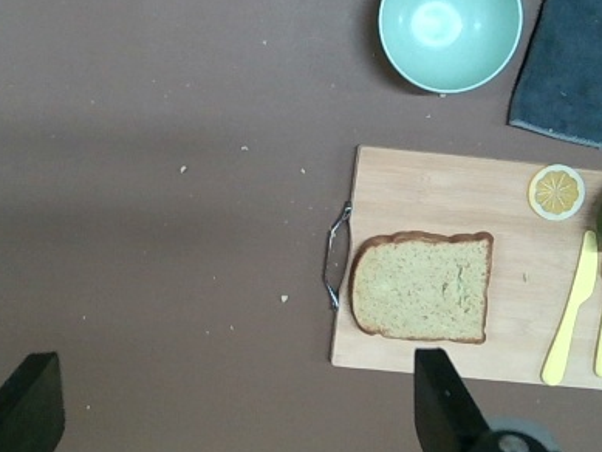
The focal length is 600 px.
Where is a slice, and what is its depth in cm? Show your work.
Pixel: (418, 282)
Edge pixels: (352, 280), (486, 288)
Apparent size = sqrt((486 - 352)**2 + (288 - 280)**2) = 134 px
True size ~ 13.7 cm
Depth = focal length * true size / apparent size = 600 * 13.7 / 134 = 61.3 cm
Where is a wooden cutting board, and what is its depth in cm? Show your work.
Pixel: (449, 194)
Edge pixels: (467, 376), (490, 160)
Apparent size = sqrt((490 - 467)**2 + (376 - 160)**2) = 217 px
True size ~ 23.1 cm
Depth = focal length * true size / apparent size = 600 * 23.1 / 217 = 63.9 cm
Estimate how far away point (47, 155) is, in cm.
60.2
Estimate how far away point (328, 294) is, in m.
0.629
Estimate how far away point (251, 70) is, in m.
0.596
